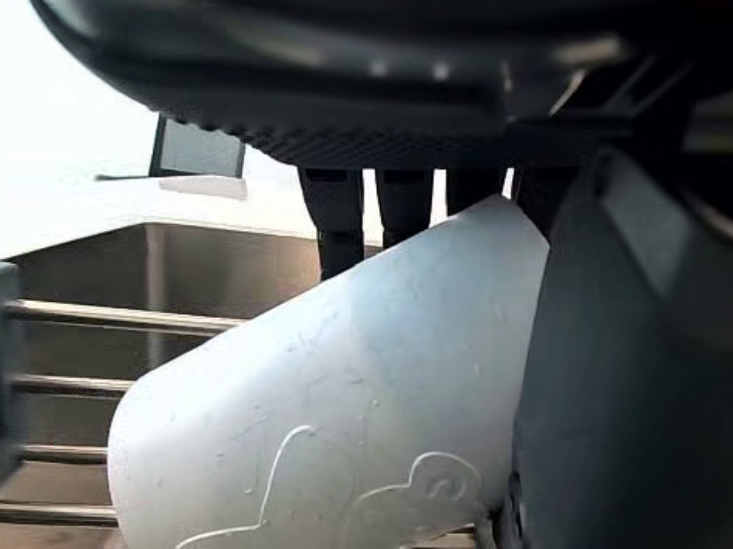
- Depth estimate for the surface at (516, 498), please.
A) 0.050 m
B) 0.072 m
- B
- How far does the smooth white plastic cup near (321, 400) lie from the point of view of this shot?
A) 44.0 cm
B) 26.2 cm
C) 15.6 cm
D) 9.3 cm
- D
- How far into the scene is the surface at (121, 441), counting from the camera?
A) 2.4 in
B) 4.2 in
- B
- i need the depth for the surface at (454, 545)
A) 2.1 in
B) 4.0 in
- B
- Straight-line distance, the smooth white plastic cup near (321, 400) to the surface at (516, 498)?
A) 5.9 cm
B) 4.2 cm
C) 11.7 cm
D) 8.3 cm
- B
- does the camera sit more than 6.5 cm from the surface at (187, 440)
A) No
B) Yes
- B
